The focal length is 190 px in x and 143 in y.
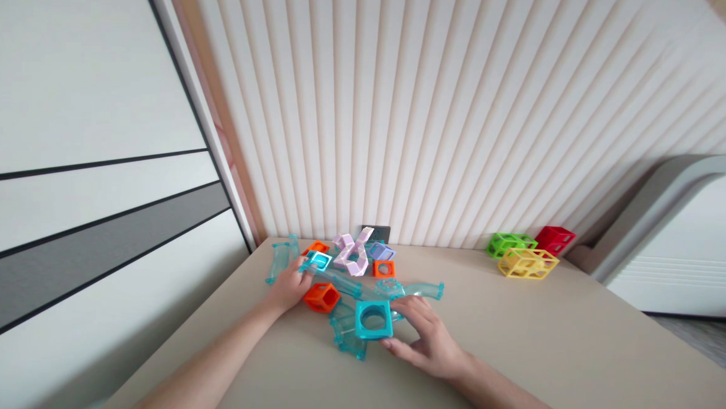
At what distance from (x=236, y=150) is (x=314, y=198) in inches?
9.70

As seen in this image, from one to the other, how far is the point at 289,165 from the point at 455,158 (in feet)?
1.335

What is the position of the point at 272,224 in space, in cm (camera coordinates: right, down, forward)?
(-29.6, 8.7, 63.2)

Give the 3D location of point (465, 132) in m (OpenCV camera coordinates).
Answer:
(0.222, -0.207, 0.408)

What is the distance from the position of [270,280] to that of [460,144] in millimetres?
600

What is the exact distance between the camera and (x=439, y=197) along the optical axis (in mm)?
519

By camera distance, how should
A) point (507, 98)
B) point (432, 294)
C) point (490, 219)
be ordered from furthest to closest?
point (490, 219), point (432, 294), point (507, 98)

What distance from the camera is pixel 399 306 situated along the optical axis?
29.2 cm

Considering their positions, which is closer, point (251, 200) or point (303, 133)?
point (303, 133)

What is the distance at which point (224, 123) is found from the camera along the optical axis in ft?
1.414

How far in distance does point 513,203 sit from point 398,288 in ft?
1.376

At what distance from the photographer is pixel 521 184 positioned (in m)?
0.482

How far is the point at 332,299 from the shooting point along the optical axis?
1.263ft

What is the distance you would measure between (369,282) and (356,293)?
7.3 centimetres

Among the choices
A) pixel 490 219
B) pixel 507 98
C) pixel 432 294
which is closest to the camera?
pixel 507 98

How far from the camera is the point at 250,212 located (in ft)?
1.986

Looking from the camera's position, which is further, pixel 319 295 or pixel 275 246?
pixel 275 246

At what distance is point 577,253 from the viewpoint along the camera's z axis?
587 mm

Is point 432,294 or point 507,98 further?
point 432,294

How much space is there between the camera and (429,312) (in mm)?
305

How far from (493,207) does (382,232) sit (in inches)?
12.75

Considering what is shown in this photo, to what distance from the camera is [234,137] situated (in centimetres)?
45.4

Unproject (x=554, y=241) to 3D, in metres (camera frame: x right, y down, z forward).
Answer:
(0.534, 0.136, 0.539)
